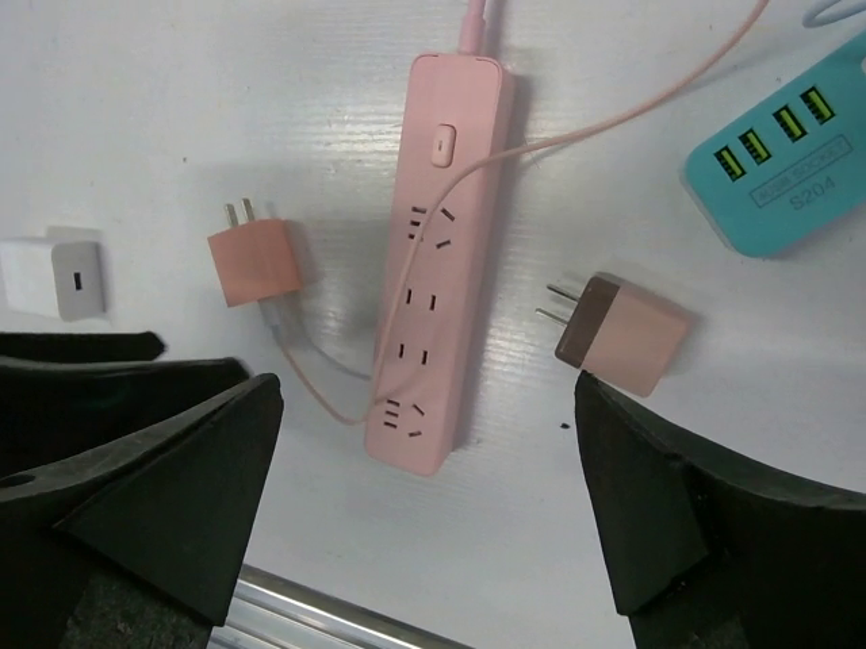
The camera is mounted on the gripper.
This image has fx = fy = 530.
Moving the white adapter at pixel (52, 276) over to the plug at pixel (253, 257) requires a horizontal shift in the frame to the right.
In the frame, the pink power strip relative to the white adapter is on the right.
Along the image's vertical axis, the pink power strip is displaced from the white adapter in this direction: up.
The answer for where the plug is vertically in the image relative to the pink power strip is down.
